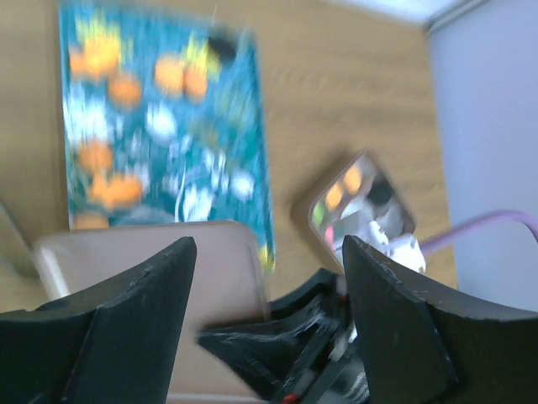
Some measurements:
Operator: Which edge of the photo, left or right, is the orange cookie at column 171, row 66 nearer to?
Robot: left
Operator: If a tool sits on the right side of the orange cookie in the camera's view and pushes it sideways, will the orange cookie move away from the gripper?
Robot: yes
